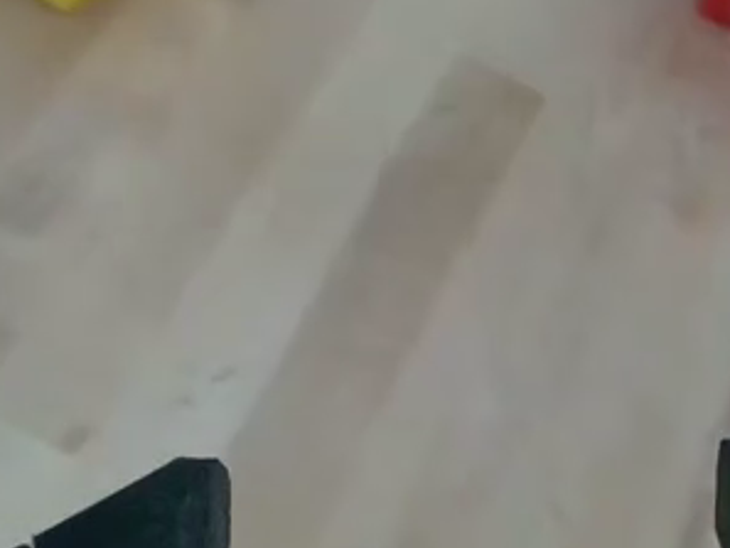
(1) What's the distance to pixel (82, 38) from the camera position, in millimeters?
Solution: About 366 mm
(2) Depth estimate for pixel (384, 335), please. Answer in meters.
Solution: About 0.339 m
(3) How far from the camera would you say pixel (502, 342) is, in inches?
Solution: About 13.6 in
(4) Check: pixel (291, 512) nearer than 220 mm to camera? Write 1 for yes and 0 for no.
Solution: 0
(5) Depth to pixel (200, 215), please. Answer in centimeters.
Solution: About 34.5 cm
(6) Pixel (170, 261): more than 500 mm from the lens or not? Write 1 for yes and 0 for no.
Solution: 0
